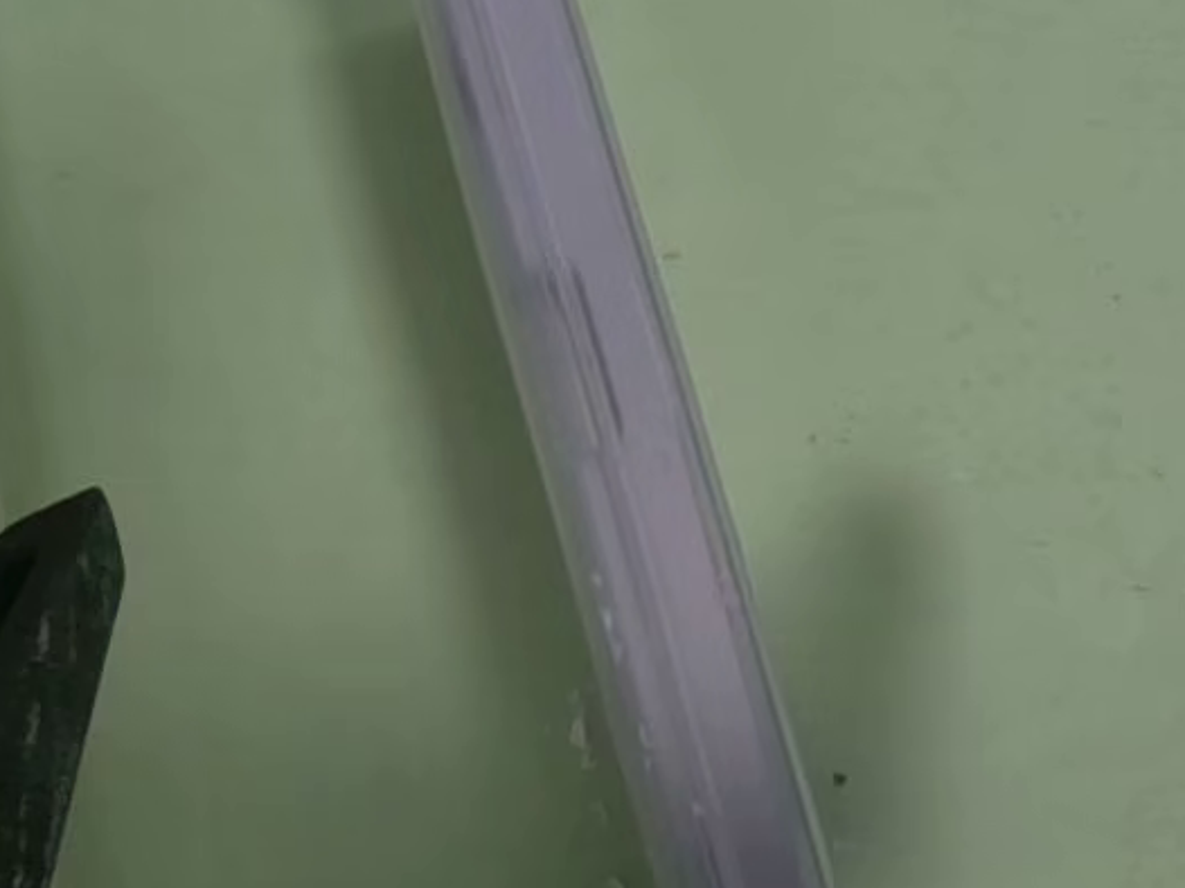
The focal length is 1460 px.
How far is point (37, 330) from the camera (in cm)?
17.6
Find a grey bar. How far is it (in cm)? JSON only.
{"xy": [627, 472], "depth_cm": 13.6}
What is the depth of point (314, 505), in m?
0.170
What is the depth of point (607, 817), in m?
0.164
